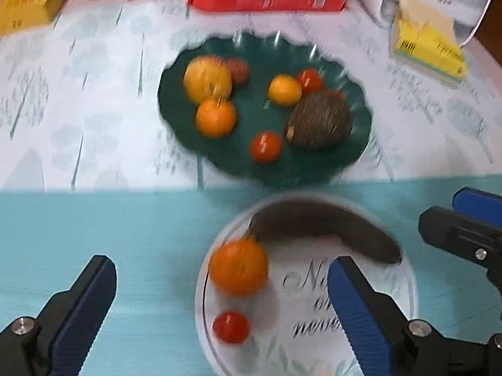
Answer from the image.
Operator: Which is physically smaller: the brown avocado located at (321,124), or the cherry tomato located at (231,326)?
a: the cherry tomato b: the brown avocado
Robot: a
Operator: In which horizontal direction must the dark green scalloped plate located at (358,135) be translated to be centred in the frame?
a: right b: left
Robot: b
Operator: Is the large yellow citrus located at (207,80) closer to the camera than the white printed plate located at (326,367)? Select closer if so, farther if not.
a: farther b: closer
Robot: a
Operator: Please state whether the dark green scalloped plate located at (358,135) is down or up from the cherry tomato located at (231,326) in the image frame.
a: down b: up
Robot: b
